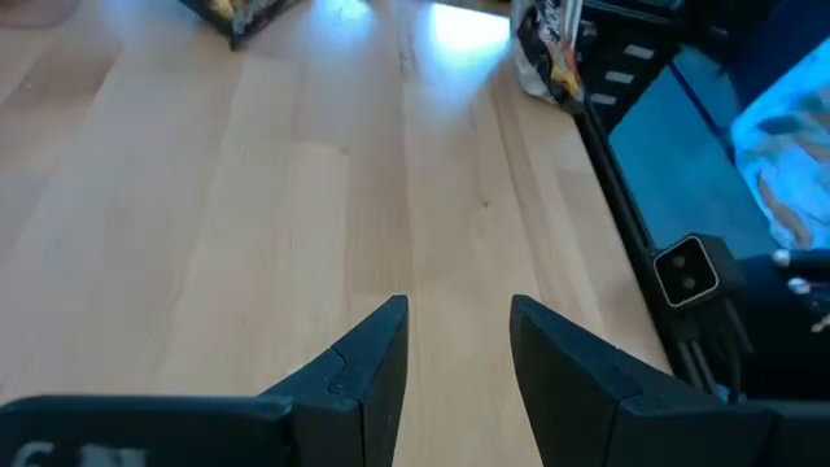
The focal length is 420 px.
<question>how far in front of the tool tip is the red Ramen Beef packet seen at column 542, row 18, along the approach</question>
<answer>369 mm</answer>
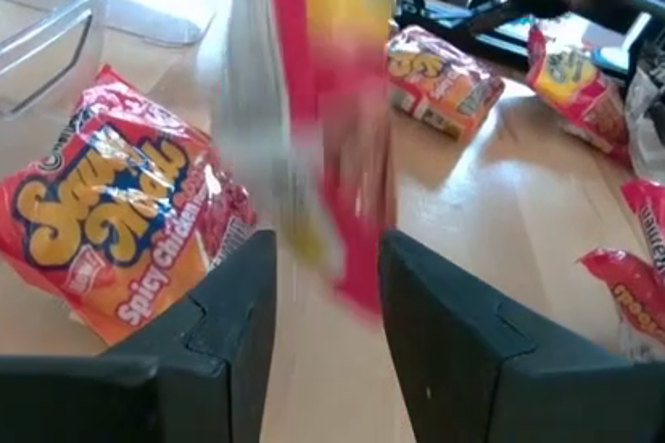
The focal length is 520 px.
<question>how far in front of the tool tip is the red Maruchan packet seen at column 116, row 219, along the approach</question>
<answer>89 mm</answer>
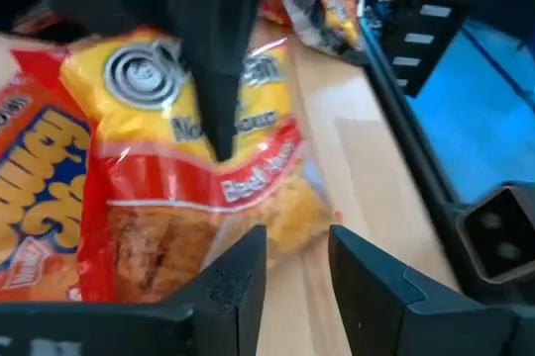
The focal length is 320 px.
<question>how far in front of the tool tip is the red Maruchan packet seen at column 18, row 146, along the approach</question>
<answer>30 mm</answer>
